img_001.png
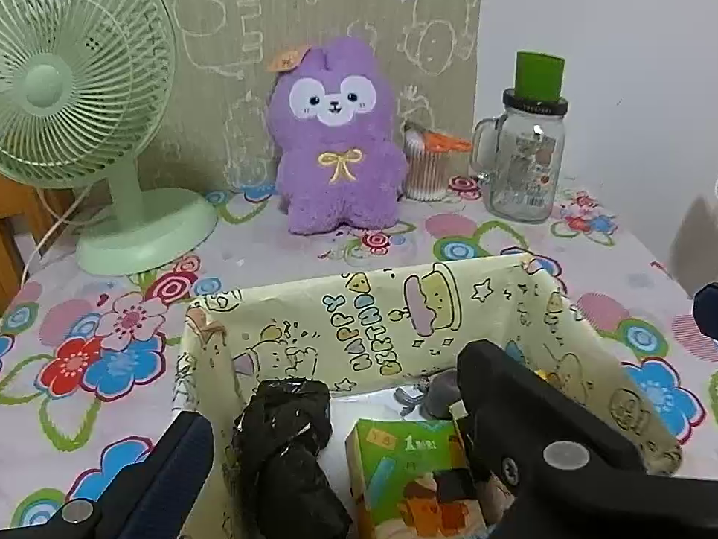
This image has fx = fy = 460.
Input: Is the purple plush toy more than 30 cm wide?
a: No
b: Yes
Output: a: No
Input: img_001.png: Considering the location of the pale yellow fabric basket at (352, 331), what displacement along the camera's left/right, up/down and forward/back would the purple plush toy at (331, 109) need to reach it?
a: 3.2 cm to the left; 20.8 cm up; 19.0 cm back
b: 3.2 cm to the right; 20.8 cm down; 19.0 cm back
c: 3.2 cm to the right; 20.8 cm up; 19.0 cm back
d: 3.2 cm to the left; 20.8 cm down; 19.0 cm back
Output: b: 3.2 cm to the right; 20.8 cm down; 19.0 cm back
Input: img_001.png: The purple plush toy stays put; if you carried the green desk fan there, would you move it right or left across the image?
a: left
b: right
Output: b: right
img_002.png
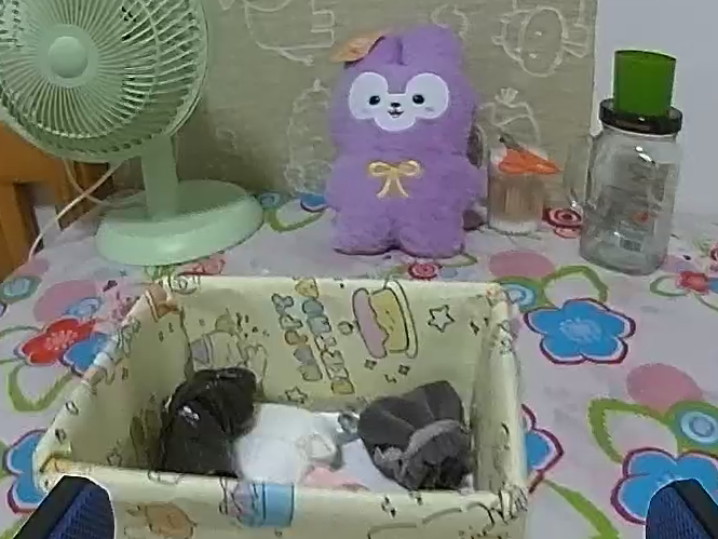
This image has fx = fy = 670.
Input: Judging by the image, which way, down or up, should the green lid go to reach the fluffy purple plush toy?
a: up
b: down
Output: b: down
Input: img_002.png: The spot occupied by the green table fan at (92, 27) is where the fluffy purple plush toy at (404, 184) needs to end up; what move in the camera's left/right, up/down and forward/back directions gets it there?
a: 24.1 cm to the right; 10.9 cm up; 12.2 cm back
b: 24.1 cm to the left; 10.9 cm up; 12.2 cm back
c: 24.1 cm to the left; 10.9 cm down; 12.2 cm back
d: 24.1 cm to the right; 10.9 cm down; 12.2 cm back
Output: b: 24.1 cm to the left; 10.9 cm up; 12.2 cm back
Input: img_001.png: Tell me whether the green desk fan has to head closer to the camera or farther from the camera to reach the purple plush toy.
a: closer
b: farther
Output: b: farther
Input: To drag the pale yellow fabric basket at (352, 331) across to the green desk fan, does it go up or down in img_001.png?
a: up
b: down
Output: a: up
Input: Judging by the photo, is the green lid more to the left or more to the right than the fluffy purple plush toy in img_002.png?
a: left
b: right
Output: b: right
